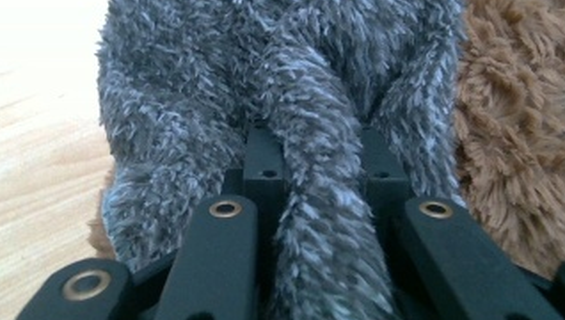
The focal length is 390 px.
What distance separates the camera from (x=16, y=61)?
0.920 ft

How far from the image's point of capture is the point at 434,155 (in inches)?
4.00

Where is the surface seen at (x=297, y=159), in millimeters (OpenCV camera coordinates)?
(3, 0, 87)

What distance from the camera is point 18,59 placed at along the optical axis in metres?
0.281

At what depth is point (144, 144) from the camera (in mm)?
120

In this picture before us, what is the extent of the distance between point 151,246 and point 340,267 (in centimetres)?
5.6

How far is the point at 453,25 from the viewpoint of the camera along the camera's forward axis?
113 mm

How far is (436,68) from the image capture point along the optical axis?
0.353ft

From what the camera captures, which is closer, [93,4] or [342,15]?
[342,15]

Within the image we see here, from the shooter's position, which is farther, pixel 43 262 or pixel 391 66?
pixel 43 262

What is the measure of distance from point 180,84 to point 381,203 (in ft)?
0.266

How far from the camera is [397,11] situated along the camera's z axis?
11.4 cm

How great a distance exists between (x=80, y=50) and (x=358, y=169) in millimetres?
281

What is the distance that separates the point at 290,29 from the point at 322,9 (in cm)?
1.0

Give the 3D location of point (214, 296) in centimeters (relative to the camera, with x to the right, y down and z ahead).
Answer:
(-1.0, 2.0, 5.6)

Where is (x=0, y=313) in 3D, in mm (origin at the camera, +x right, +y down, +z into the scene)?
(-129, 70, 176)

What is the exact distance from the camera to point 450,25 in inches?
4.43

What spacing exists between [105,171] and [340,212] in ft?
0.623

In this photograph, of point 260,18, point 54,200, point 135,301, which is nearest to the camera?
point 135,301

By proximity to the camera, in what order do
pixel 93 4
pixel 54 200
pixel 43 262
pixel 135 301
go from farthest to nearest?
1. pixel 93 4
2. pixel 54 200
3. pixel 43 262
4. pixel 135 301

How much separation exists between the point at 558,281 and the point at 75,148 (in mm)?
246

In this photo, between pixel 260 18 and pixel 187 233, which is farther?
pixel 260 18

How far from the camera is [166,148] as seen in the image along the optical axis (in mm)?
117
